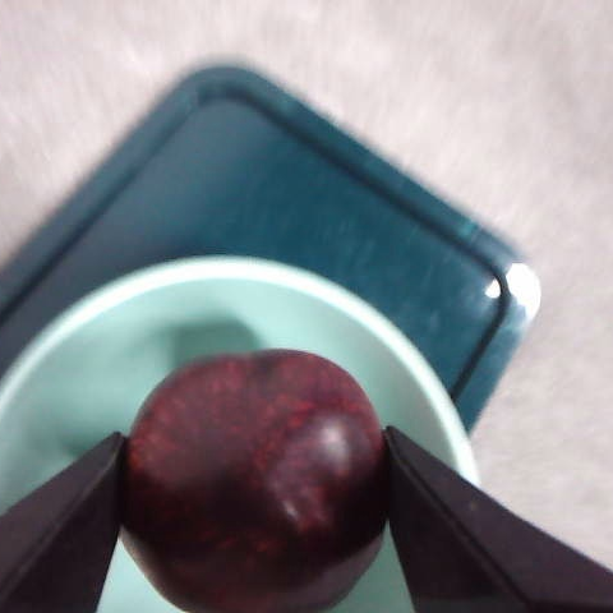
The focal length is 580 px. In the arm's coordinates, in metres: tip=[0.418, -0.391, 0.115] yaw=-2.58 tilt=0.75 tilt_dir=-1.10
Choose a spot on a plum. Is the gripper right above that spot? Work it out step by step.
Plum: at (257, 492)
Where the gripper would land: (260, 446)
Offset right in the image: about -0.002 m
Offset up in the image: about -0.011 m
Image right, in the arm's axes = (cos(yaw), sin(yaw)) = (cos(-2.58), sin(-2.58)) = (-0.846, -0.533)
Image up, in the arm's axes = (-sin(yaw), cos(yaw)) = (0.533, -0.846)
Move = offset right * image right + offset up * image up = -0.002 * (-0.846, -0.533) + (-0.011) * (0.533, -0.846) = (-0.004, 0.010) m
Target = tip + move = (0.418, -0.391) + (-0.004, 0.010) = (0.414, -0.381) m
Length of the move = sqrt((-0.004)^2 + 0.010^2) = 0.011 m
Lined up (within 0.02 m)? 0.011 < 0.02, so yes
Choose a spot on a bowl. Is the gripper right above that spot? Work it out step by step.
Bowl: at (93, 358)
Where the gripper would land: (260, 446)
Offset right in the image: about -0.043 m
Offset up in the image: about 0.028 m
Image right, in the arm's axes = (cos(yaw), sin(yaw)) = (cos(-2.58), sin(-2.58)) = (-0.846, -0.533)
Image up, in the arm's axes = (-sin(yaw), cos(yaw)) = (0.533, -0.846)
Move = offset right * image right + offset up * image up = -0.043 * (-0.846, -0.533) + 0.028 * (0.533, -0.846) = (0.051, -0.001) m
Target = tip + move = (0.418, -0.391) + (0.051, -0.001) = (0.469, -0.392) m
Length of the move = sqrt(0.051^2 + (-0.001)^2) = 0.051 m
Lined up (within 0.02 m)? 0.051 >= 0.02, so no
